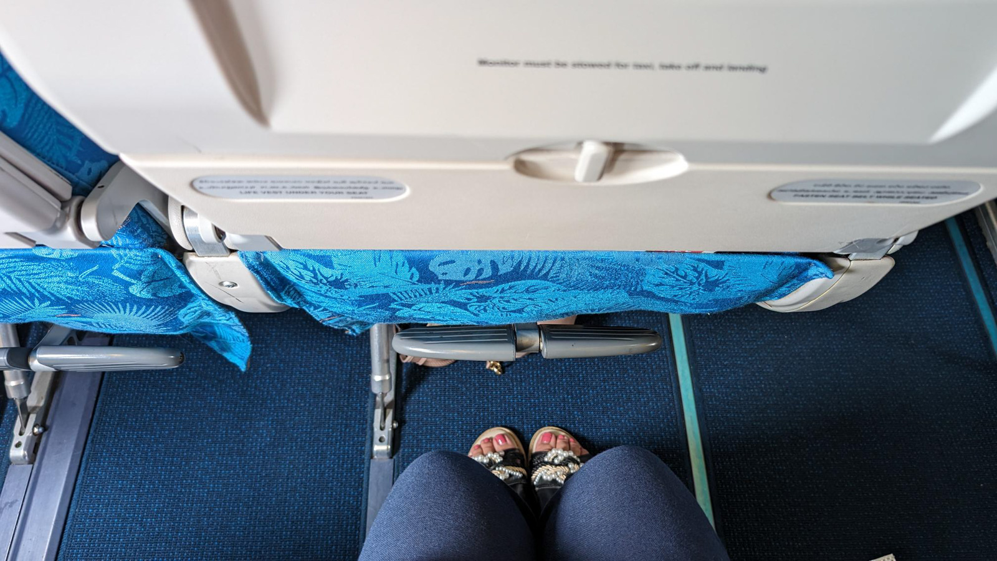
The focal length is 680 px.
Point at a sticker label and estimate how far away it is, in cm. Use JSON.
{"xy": [300, 187], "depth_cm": 39.1}
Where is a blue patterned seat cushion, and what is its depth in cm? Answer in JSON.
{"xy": [519, 283], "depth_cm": 56.3}
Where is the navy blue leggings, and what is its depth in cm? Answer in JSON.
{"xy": [563, 530], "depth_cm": 62.5}
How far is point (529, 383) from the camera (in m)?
0.931
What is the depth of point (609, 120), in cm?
33.4
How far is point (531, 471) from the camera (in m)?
0.871
